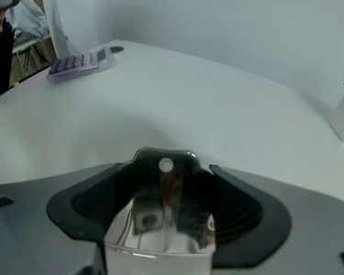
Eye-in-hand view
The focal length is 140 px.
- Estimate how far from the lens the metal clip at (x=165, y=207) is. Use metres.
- 0.108 m.
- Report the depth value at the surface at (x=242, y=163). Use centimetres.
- 15.5 cm.
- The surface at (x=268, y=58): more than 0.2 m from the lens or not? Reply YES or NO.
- YES.
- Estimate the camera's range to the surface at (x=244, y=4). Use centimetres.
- 23.4 cm.
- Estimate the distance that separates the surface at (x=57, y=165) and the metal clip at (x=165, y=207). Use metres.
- 0.133 m.
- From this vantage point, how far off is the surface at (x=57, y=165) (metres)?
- 0.140 m.
